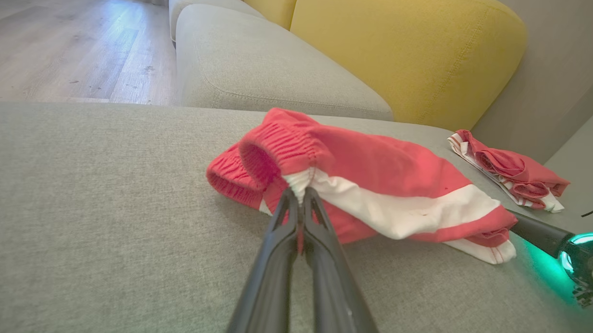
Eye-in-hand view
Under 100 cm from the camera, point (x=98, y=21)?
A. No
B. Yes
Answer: A. No
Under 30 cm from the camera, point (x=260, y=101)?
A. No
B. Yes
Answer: A. No
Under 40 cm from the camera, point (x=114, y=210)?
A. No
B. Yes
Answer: B. Yes
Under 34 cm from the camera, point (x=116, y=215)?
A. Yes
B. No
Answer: A. Yes
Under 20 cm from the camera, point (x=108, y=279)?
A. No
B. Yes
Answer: B. Yes
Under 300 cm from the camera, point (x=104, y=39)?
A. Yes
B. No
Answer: A. Yes
